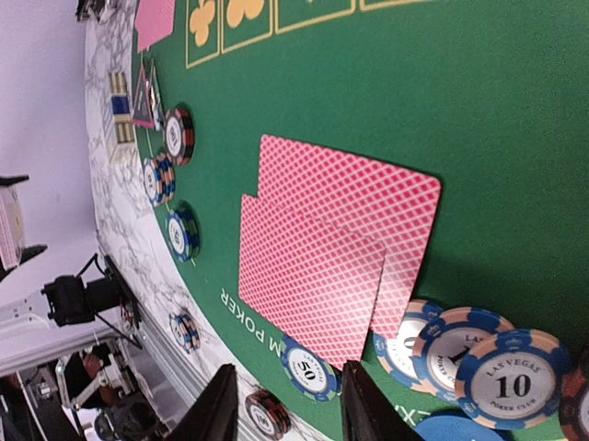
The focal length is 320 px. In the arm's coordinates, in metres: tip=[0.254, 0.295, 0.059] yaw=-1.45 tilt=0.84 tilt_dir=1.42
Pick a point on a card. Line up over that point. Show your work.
Card: at (309, 273)
Going straight down, the gripper lands at: (363, 328)
Gap right in the image ≈ -0.031 m
Gap up in the image ≈ 0.015 m
Image right, in the arm's axes = (cos(yaw), sin(yaw)) = (cos(-1.45), sin(-1.45)) = (0.121, -0.993)
Image up, in the arm's axes = (-sin(yaw), cos(yaw)) = (0.993, 0.121)
Move = gap right × image right + gap up × image up = -0.031 × (0.121, -0.993) + 0.015 × (0.993, 0.121) = (0.011, 0.033) m
Target = tip + move = (0.254, 0.295) + (0.011, 0.033) = (0.265, 0.328) m
Length of the move = √(0.011² + 0.033²) = 0.035 m
Lined up before the move (within 0.02 m)? 0.035 ≥ 0.02, so no
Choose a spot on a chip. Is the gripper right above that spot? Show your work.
Chip: at (444, 340)
Going straight down, the gripper lands at: (363, 328)
Gap right in the image ≈ 0.036 m
Gap up in the image ≈ 0.012 m (measured parallel to the ground, though from here the point appears below the landing spot)
Image right, in the arm's axes = (cos(yaw), sin(yaw)) = (cos(-1.45), sin(-1.45)) = (0.121, -0.993)
Image up, in the arm's axes = (-sin(yaw), cos(yaw)) = (0.993, 0.121)
Move = gap right × image right + gap up × image up = 0.036 × (0.121, -0.993) + 0.012 × (0.993, 0.121) = (0.016, -0.034) m
Target = tip + move = (0.254, 0.295) + (0.016, -0.034) = (0.270, 0.261) m
Length of the move = √(0.016² + (-0.034)²) = 0.038 m
Lined up (within 0.02 m)? 0.038 ≥ 0.02, so no
